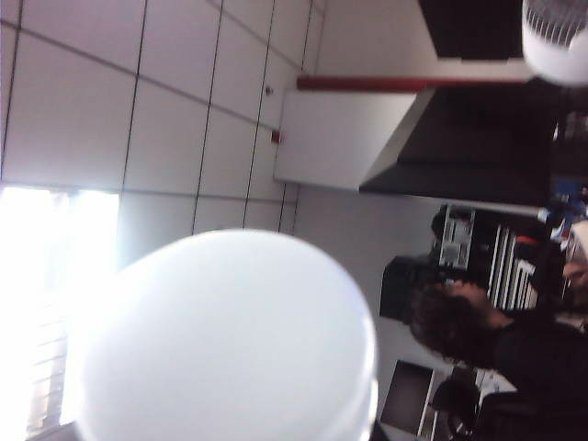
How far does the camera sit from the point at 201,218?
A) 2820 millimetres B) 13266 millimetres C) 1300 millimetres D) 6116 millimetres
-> A) 2820 millimetres
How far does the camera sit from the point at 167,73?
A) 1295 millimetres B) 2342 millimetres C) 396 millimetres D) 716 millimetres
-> B) 2342 millimetres
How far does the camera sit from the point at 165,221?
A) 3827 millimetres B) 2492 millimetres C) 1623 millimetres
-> B) 2492 millimetres
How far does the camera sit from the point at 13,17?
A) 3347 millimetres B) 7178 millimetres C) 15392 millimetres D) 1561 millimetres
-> D) 1561 millimetres
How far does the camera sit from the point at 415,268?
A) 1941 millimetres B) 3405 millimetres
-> B) 3405 millimetres
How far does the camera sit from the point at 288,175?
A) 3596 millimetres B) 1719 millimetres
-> A) 3596 millimetres
